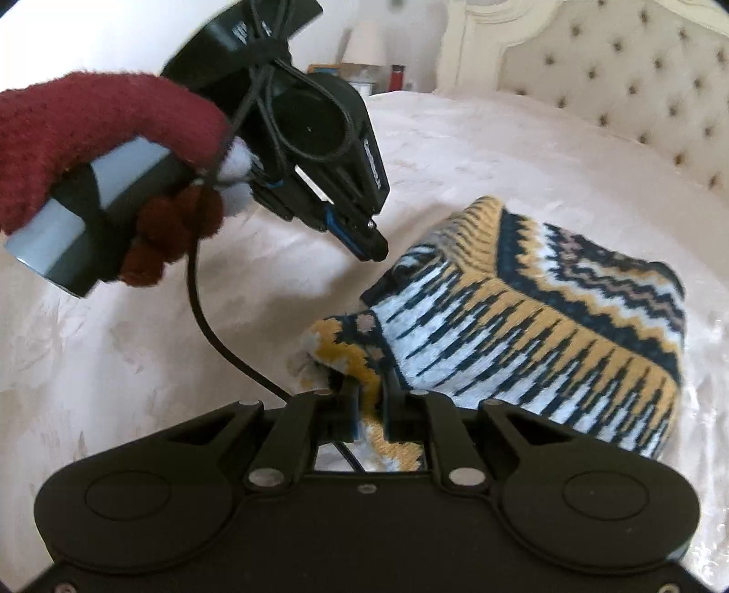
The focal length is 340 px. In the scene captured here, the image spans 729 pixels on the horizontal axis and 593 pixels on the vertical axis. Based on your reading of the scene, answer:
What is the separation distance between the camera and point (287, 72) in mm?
119

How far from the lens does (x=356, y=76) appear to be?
1.231m

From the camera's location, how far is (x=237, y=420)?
0.246 ft

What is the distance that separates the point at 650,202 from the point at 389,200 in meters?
0.565

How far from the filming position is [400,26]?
1.087 metres

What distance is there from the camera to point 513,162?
50.8cm

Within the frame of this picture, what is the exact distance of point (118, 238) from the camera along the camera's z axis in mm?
114

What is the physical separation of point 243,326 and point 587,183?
2.004 feet

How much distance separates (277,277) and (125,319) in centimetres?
11.4

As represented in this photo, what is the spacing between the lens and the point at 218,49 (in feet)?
0.337

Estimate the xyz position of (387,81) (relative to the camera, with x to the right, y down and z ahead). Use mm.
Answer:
(74, -927, 1213)

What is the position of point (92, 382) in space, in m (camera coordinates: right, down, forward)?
(-0.163, 0.047, 0.146)

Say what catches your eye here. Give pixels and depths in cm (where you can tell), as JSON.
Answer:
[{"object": "black cable", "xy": [207, 330]}, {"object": "fluffy dark red glove", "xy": [91, 137]}, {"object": "headboard", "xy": [638, 82]}, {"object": "bed", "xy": [479, 151], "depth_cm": 53.0}, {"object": "small knitted garment", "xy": [524, 329]}]

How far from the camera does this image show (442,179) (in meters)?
0.395

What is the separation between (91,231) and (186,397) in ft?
0.314

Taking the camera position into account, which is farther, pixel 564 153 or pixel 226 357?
pixel 564 153

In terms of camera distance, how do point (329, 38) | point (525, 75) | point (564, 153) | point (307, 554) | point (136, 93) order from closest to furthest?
point (307, 554), point (136, 93), point (564, 153), point (525, 75), point (329, 38)

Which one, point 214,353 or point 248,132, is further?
point 214,353
